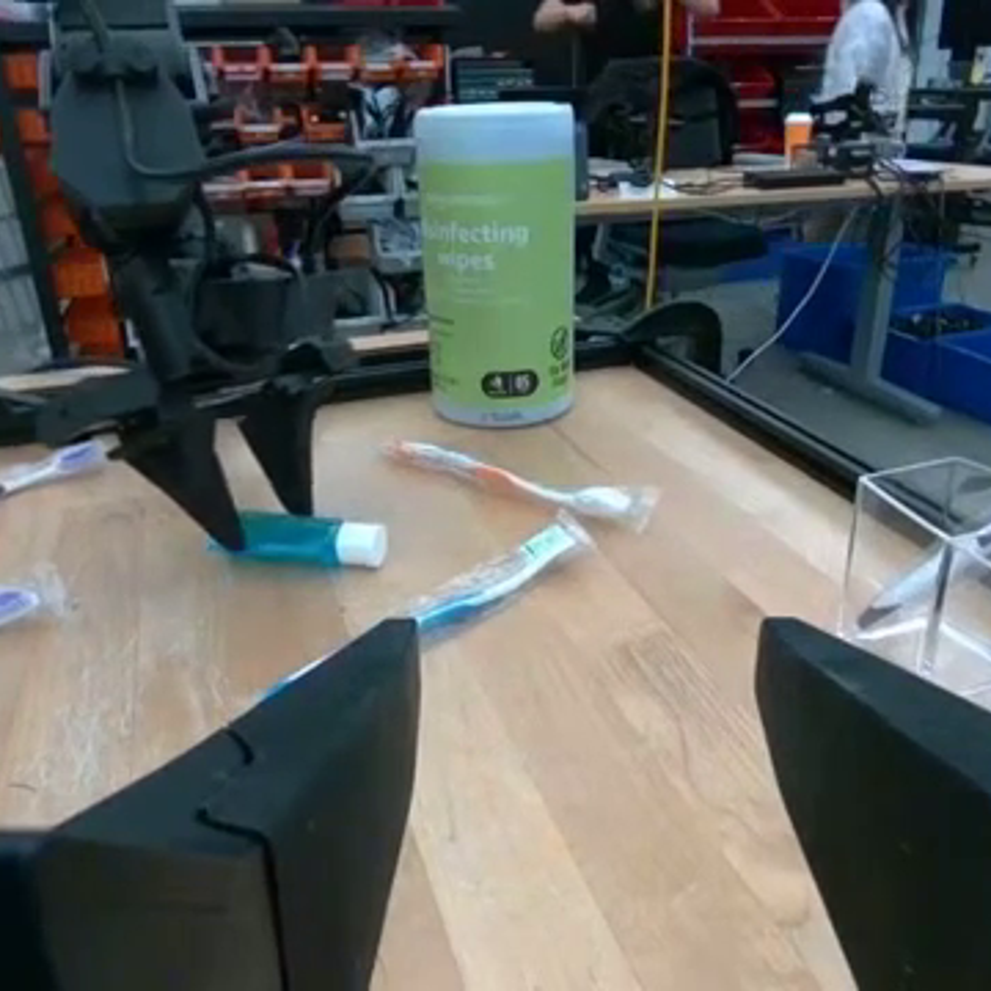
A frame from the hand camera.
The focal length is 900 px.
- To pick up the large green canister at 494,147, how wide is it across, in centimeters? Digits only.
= 10.0
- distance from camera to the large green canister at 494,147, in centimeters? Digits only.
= 56.2
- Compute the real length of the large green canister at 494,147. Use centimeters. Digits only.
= 21.0
